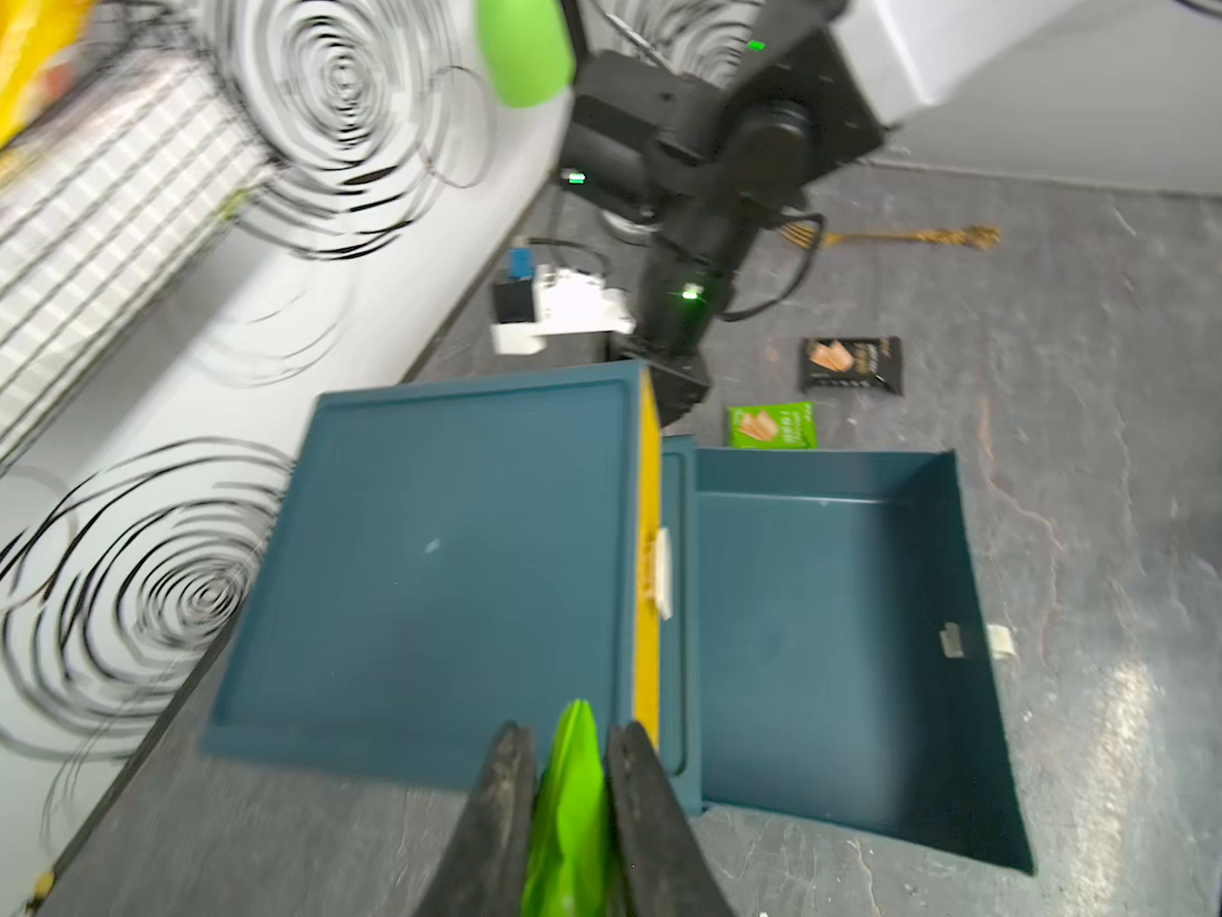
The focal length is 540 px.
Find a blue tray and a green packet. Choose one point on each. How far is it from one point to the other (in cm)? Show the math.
Blue tray: pixel (849, 727), depth ~ 30.6 cm
Green packet: pixel (763, 427), depth ~ 47.3 cm
Gap across the image ~ 16.2 cm
Depth gap = 47.3 - 30.6 = 16.7 cm
Straight-line distance = sqrt(gap across the image**2 + depth gap**2) = sqrt(16.2**2 + 16.7**2) = 23.3 cm
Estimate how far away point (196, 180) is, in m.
0.30
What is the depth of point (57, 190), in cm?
25.3
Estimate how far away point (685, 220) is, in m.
0.31
